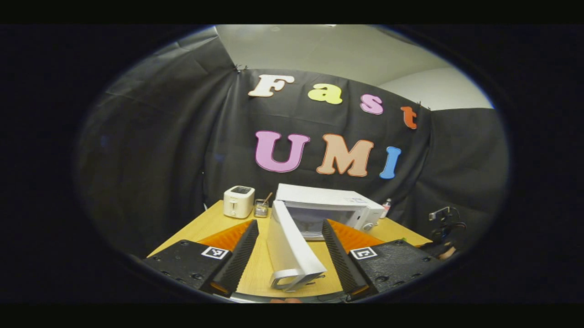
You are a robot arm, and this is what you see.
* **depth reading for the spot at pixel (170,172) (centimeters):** 55.4
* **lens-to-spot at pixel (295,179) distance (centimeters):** 86.3
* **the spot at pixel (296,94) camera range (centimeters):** 77.1
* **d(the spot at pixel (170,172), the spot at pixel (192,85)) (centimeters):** 53.4
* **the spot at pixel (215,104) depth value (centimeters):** 73.1
